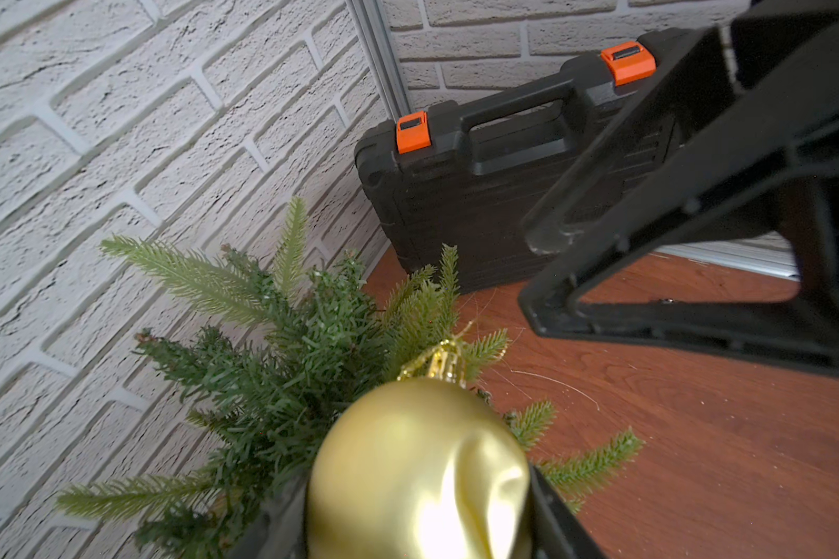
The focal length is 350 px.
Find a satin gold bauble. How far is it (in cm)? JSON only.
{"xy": [420, 481], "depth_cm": 7.3}
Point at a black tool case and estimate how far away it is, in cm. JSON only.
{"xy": [455, 192], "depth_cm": 44.9}
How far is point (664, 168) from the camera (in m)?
0.08
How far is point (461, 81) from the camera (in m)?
0.60
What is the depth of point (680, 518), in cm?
37.0
